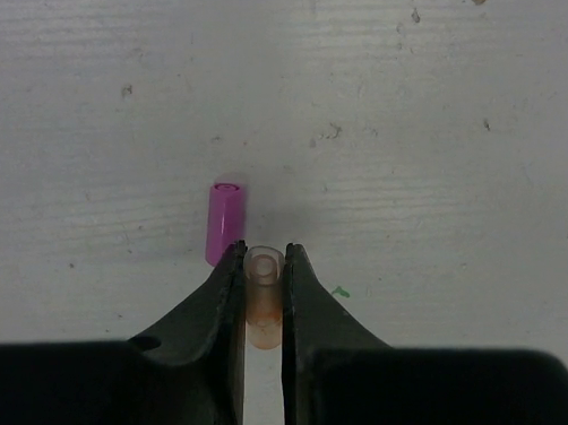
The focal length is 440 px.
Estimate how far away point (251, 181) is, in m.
0.17
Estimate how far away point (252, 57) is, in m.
0.15
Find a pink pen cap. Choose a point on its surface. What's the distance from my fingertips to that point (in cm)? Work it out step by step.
Where the fingertips would meet: at (275, 251), depth ≈ 14.8 cm
Pink pen cap: at (226, 206), depth ≈ 16.3 cm
Forward = object depth - fingertip depth = 16.3 - 14.8 = 1.5 cm
Right of the fingertips ≈ -1.9 cm
Down from the fingertips ≈ -1.4 cm
Straight-line distance = sqrt(forward^2 + right^2 + down^2) = sqrt(1.5^2 + (-1.9)^2 + (-1.4)^2) = 2.8 cm
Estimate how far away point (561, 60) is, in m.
0.16
